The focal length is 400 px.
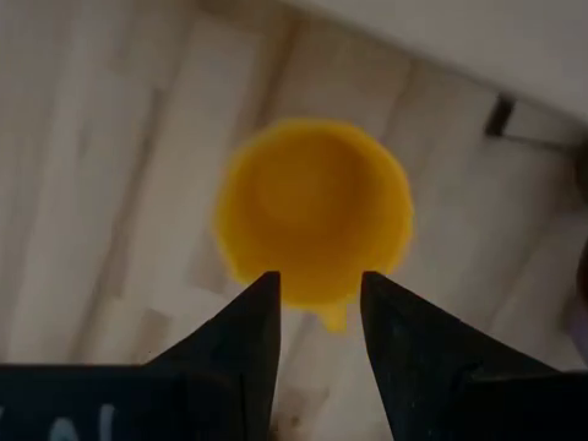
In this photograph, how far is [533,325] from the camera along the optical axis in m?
0.30

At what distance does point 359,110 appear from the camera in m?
0.25

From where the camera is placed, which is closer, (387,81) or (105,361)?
(387,81)

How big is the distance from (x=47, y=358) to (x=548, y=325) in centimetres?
38.1

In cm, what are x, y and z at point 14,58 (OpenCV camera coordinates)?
(-16.9, -9.8, 23.6)

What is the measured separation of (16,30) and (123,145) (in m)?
0.09

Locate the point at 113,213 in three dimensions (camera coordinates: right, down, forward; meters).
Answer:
(-0.122, -0.005, 0.267)

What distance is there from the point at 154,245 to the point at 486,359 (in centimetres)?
24.8

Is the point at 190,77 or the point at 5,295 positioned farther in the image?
the point at 5,295

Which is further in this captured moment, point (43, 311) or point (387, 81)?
point (43, 311)

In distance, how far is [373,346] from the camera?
0.314ft

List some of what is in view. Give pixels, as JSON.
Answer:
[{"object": "orange mug", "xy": [312, 214]}]

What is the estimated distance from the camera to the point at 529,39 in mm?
100

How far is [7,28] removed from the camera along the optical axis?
231 millimetres

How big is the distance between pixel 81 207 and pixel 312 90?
17.2 cm

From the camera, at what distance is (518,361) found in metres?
0.06

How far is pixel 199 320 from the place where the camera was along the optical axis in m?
0.29

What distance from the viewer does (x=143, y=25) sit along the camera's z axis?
0.766 ft
